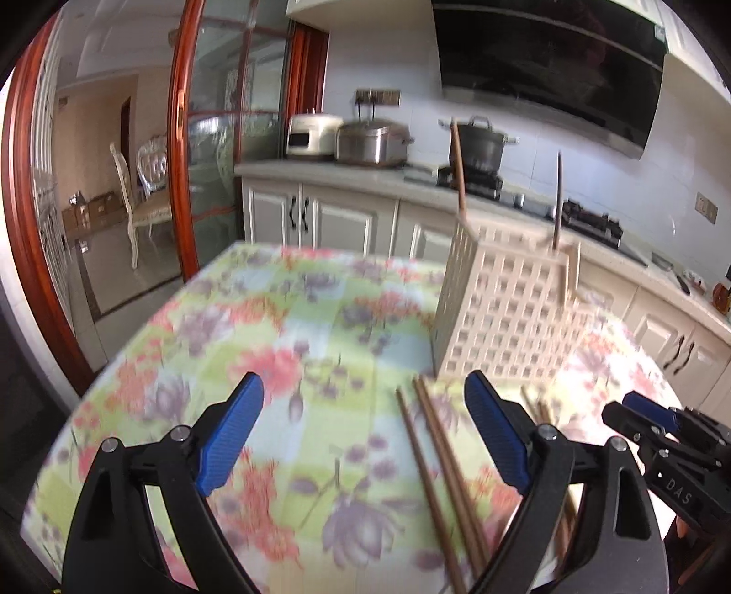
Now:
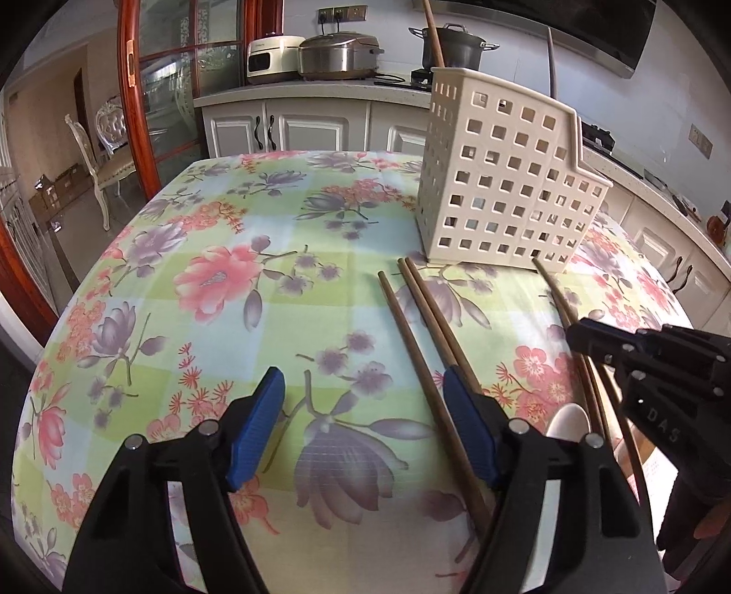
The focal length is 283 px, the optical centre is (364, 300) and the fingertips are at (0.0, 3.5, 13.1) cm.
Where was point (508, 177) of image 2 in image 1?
[507, 316]
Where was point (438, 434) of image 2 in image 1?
[430, 512]
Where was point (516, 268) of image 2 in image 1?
[510, 383]
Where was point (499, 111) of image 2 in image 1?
[503, 267]
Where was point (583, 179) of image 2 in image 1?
[570, 312]
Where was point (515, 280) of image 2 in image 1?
[506, 394]
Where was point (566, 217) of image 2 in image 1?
[553, 345]
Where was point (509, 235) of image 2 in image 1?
[504, 360]
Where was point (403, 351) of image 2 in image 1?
[409, 450]
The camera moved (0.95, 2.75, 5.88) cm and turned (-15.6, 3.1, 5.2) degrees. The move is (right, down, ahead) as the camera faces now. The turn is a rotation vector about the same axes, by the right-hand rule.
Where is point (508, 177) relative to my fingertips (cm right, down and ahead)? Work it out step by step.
Match in image 1: (507, 316)
Lens distortion: too large to triangulate
Estimated depth ≈ 15.9 cm
Right of the camera ≈ 9.7 cm
Down from the camera ≈ -8.3 cm
Offset = (right, down, depth) − fingertips = (9.7, -8.3, 15.9) − (0.0, 3.5, 13.1) = (9.7, -11.8, 2.8) cm
Would the fingertips close on that exact spot? no
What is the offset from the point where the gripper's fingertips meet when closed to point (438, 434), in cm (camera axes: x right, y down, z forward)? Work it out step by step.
Match in image 1: (430, 512)
Lens distortion: too large to triangulate
Estimated depth ≈ 13.1 cm
Right of the camera ≈ 3.9 cm
Down from the camera ≈ 6.9 cm
Offset = (right, down, depth) − fingertips = (3.9, 6.9, 13.1) − (0.0, 3.5, 13.1) = (3.9, 3.4, 0.0) cm
Would the fingertips close on that exact spot? no
